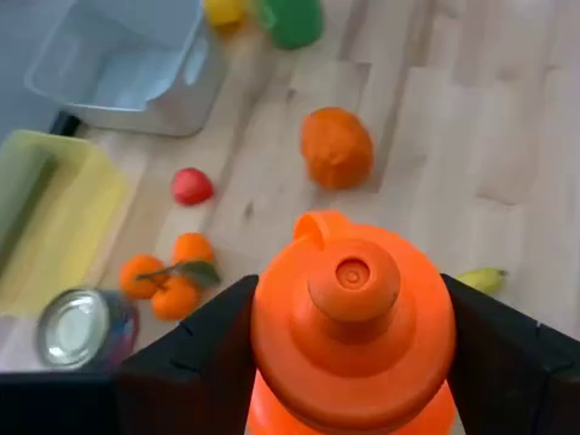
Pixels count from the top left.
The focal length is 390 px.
depth of the spot at pixel <522, 169>
In inches, please.
13.7 inches.
Of the spot at pixel <135, 363> and the spot at pixel <511, 48>, which has the smaller depth?
The spot at pixel <135, 363>.
How far back from the lens is the spot at pixel <277, 29>? In inches, please.
17.6 inches.
